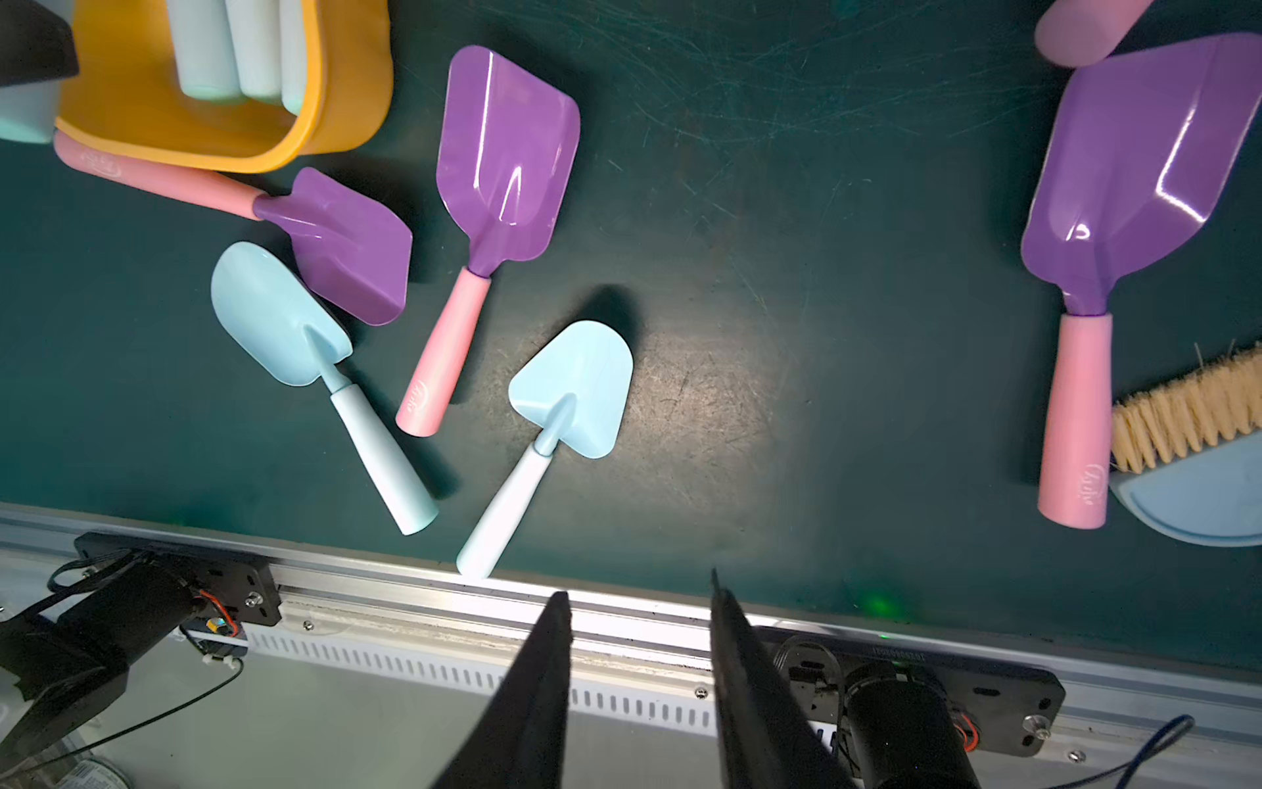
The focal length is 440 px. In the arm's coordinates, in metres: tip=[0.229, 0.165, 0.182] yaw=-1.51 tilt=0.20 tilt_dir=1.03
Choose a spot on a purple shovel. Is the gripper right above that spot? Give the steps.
Purple shovel: at (1154, 116)
Going straight down, the gripper lands at: (684, 359)
Error right in the picture ≈ 0.184 m
Error up in the picture ≈ 0.111 m
Picture right, in the arm's axes = (cos(yaw), sin(yaw)) = (cos(-1.51), sin(-1.51)) = (0.061, -0.998)
Picture up, in the arm's axes = (-sin(yaw), cos(yaw)) = (0.998, 0.061)
Move = error right * picture right + error up * picture up = 0.184 * (0.061, -0.998) + 0.111 * (0.998, 0.061) = (0.122, -0.177) m
Target = tip + move = (0.229, 0.165) + (0.122, -0.177) = (0.351, -0.012) m
Length of the move = sqrt(0.122^2 + (-0.177)^2) = 0.215 m
Lined up (within 0.02 m)? 0.215 >= 0.02, so no
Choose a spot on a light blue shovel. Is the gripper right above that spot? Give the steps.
Light blue shovel: at (273, 316)
Going straight down, the gripper lands at: (684, 359)
Error right in the picture ≈ -0.262 m
Error up in the picture ≈ 0.016 m
Picture right, in the arm's axes = (cos(yaw), sin(yaw)) = (cos(-1.51), sin(-1.51)) = (0.061, -0.998)
Picture up, in the arm's axes = (-sin(yaw), cos(yaw)) = (0.998, 0.061)
Move = error right * picture right + error up * picture up = -0.262 * (0.061, -0.998) + 0.016 * (0.998, 0.061) = (0.000, 0.262) m
Target = tip + move = (0.229, 0.165) + (0.000, 0.262) = (0.229, 0.427) m
Length of the move = sqrt(0.000^2 + 0.262^2) = 0.262 m
Lined up (within 0.02 m)? 0.262 >= 0.02, so no
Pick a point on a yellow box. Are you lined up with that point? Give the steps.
Yellow box: at (129, 113)
Going straight down, the gripper lands at: (684, 359)
Error right in the picture ≈ -0.270 m
Error up in the picture ≈ 0.118 m
Picture right, in the arm's axes = (cos(yaw), sin(yaw)) = (cos(-1.51), sin(-1.51)) = (0.061, -0.998)
Picture up, in the arm's axes = (-sin(yaw), cos(yaw)) = (0.998, 0.061)
Move = error right * picture right + error up * picture up = -0.270 * (0.061, -0.998) + 0.118 * (0.998, 0.061) = (0.101, 0.277) m
Target = tip + move = (0.229, 0.165) + (0.101, 0.277) = (0.330, 0.442) m
Length of the move = sqrt(0.101^2 + 0.277^2) = 0.295 m
Lined up (within 0.02 m)? 0.295 >= 0.02, so no
